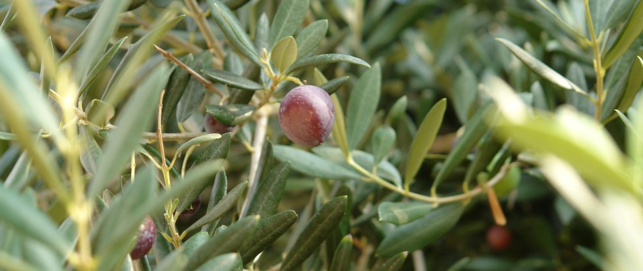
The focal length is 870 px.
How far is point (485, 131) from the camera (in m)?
0.30
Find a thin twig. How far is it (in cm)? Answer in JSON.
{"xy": [190, 70], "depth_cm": 27.9}
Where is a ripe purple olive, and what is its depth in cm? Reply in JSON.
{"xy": [307, 115], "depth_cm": 26.5}
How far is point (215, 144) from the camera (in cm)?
25.7
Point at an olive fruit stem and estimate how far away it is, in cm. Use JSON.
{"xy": [423, 197], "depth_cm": 31.4}
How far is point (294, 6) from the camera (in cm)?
28.1
